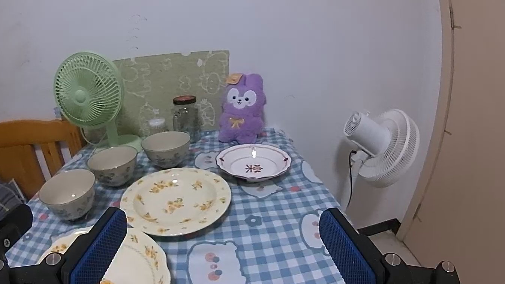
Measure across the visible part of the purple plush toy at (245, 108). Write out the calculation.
Actual size ~ 12.1 cm
Edge pixels: (222, 106), (262, 110)
Size in the image = sqrt((262 - 222)**2 + (110 - 106)**2) = 40 px
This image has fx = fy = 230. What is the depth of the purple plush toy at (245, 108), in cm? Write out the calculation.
Distance from the camera = focal length * actual size / size in the image = 230 * 12.1 / 40 = 69.6 cm
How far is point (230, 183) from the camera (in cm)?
50.0
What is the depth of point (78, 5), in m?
0.586
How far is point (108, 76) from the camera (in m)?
0.505
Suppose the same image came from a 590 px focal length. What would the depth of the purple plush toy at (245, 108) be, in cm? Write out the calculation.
Distance from the camera = focal length * actual size / size in the image = 590 * 12.1 / 40 = 178.5 cm
